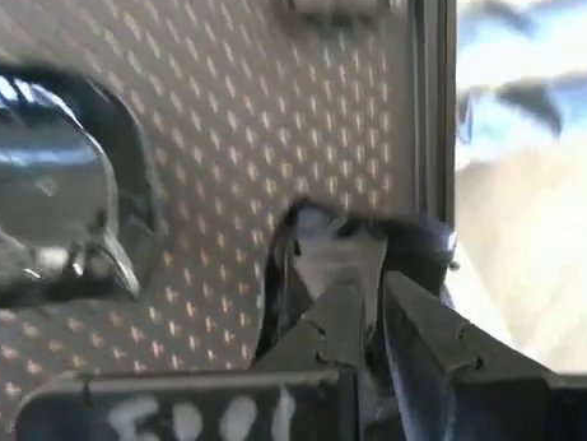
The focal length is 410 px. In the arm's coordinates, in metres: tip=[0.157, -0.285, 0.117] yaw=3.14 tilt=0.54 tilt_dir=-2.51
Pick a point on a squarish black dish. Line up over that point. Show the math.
Squarish black dish: pixel (45, 185)
Spot straight below the gripper: (272, 248)
Offset right in the image ≈ -0.090 m
Offset up in the image ≈ 0.029 m
Image right, in the arm's axes = (cos(yaw), sin(yaw)) = (cos(3.14), sin(3.14)) = (-1.000, 0.002)
Image up, in the arm's axes = (-sin(yaw), cos(yaw)) = (-0.002, -1.000)
Move = offset right × image right + offset up × image up = -0.090 × (-1.000, 0.002) + 0.029 × (-0.002, -1.000) = (0.090, -0.029) m
Goal = tip + move = (0.157, -0.285) + (0.090, -0.029) = (0.247, -0.314) m
Distance to move = √(0.090² + (-0.029)²) = 0.095 m
Already lined up (within 0.02 m)? 0.095 ≥ 0.02, so no
